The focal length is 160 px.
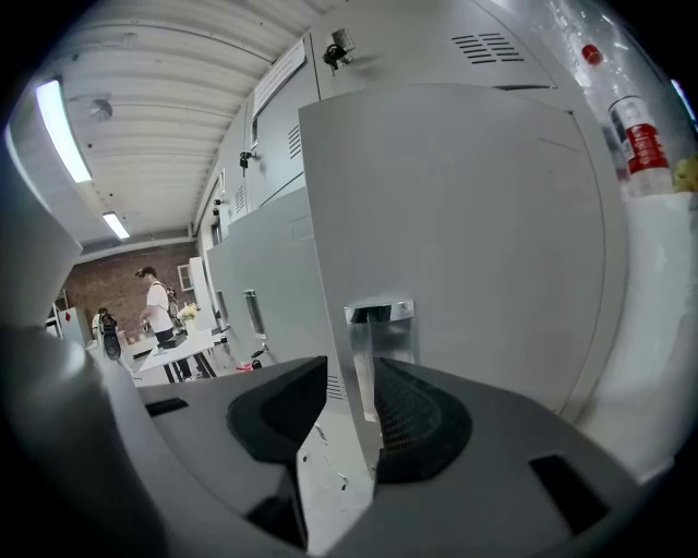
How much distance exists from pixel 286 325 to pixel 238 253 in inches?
7.15

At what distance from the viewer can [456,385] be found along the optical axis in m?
0.061

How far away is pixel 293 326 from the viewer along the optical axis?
27.8 cm

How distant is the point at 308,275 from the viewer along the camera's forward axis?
0.245 metres

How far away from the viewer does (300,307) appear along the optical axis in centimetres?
26.3

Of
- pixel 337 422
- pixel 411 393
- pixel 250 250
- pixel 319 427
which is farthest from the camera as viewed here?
pixel 319 427

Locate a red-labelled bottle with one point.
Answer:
(638, 135)

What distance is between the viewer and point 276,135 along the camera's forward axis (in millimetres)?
256

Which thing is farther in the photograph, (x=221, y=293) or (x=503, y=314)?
(x=221, y=293)

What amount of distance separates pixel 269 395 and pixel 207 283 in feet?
14.659

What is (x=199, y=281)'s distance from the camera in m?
2.935

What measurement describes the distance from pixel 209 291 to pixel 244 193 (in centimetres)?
409.5

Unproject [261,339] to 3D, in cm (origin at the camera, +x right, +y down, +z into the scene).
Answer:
(-20.0, 13.5, 32.8)

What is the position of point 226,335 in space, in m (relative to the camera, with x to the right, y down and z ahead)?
(-0.475, 0.214, 0.522)

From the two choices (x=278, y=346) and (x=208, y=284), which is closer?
(x=278, y=346)

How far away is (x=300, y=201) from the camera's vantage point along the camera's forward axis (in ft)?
0.743

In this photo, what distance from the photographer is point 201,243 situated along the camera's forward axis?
298.3 cm

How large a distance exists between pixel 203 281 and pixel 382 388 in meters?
4.469

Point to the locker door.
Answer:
[468, 207]
